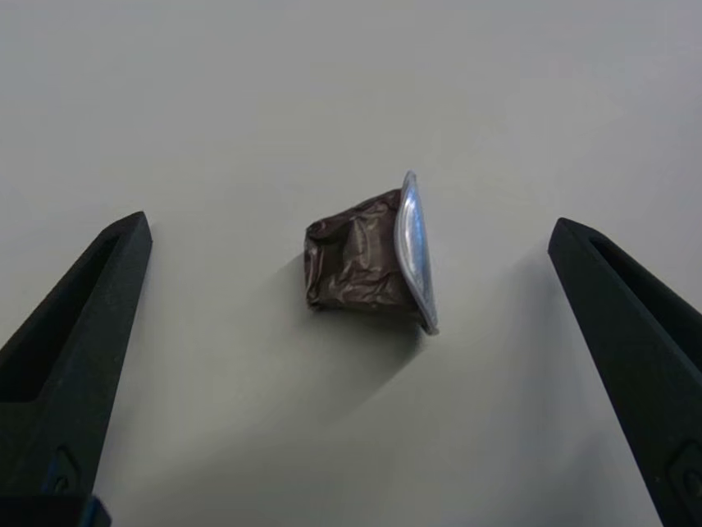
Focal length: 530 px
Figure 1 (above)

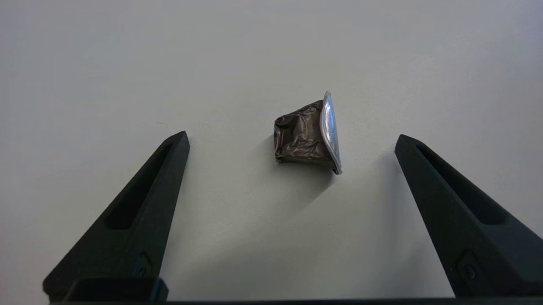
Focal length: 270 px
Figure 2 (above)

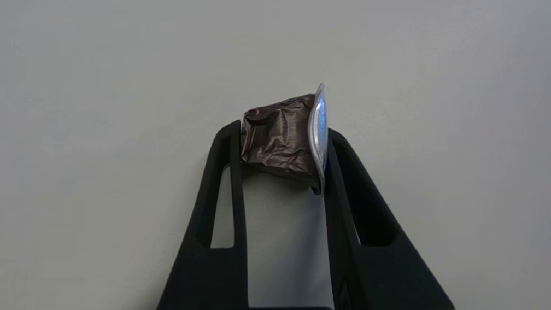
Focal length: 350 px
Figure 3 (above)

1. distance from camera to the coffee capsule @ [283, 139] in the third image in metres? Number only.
0.102
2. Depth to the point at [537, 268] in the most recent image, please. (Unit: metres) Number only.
0.123
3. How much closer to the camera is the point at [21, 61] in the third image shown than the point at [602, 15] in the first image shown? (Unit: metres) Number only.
0.048
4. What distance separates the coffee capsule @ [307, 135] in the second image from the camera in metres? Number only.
0.114
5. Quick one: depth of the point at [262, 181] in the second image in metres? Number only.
0.124
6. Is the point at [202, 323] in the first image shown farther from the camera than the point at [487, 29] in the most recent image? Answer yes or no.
No
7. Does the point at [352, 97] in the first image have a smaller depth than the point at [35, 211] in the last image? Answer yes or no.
No
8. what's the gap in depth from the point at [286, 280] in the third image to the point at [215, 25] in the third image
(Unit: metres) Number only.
0.023
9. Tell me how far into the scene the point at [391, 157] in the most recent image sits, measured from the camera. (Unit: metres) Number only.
0.128
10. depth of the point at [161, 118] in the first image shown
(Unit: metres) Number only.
0.135
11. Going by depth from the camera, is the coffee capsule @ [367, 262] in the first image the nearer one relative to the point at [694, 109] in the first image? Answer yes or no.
Yes
